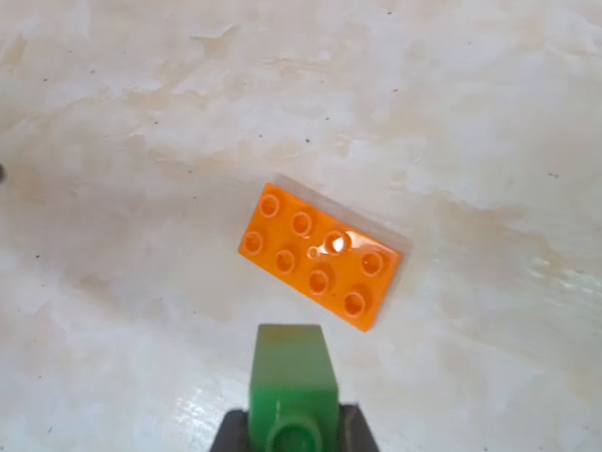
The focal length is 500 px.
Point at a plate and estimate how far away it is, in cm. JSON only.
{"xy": [320, 256], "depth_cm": 20.5}
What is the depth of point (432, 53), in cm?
21.2
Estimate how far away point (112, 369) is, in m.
0.240
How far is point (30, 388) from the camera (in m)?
0.256
